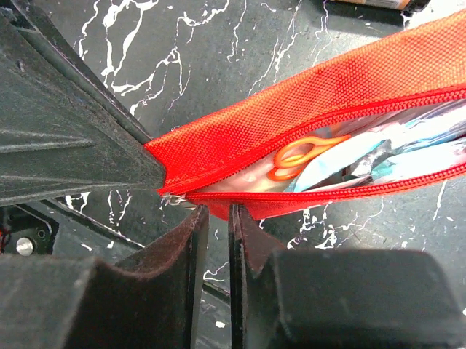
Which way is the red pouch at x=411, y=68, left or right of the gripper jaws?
From what I can see, right.
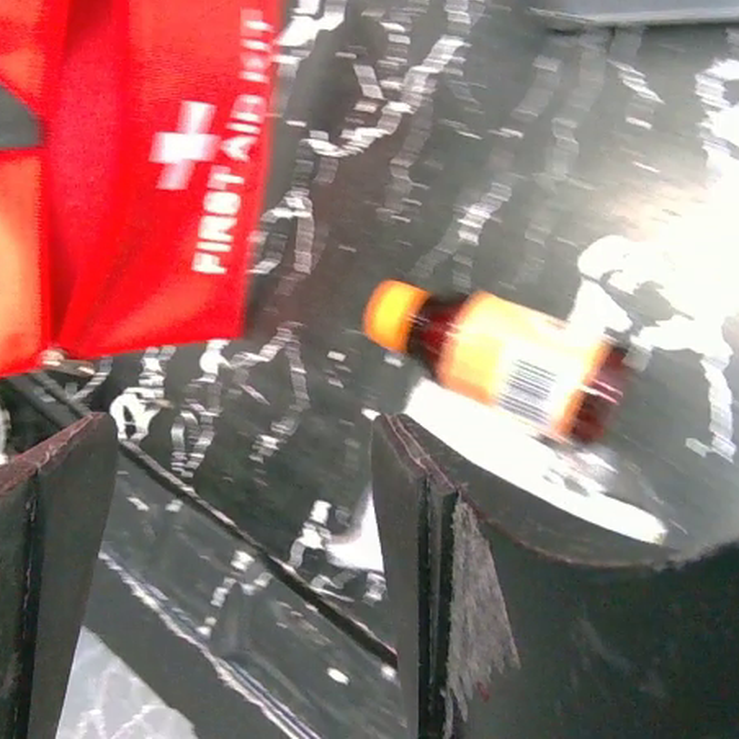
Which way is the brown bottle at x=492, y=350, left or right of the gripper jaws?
From what I can see, right.
